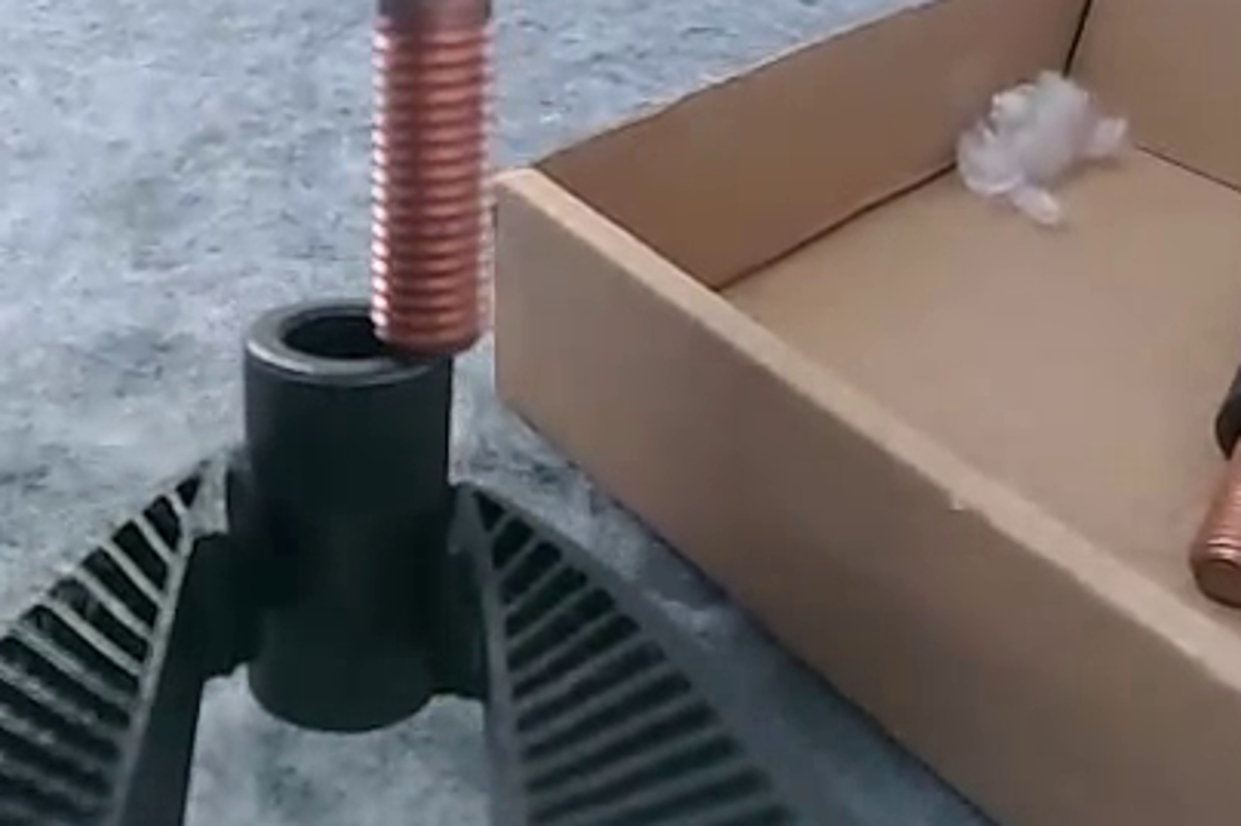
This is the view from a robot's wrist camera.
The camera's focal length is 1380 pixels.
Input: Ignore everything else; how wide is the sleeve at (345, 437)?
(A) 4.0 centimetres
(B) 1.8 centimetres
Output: B
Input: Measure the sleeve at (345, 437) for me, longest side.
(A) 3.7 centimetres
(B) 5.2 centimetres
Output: A
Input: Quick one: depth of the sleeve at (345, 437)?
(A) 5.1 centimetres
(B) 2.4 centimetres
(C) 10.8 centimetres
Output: C
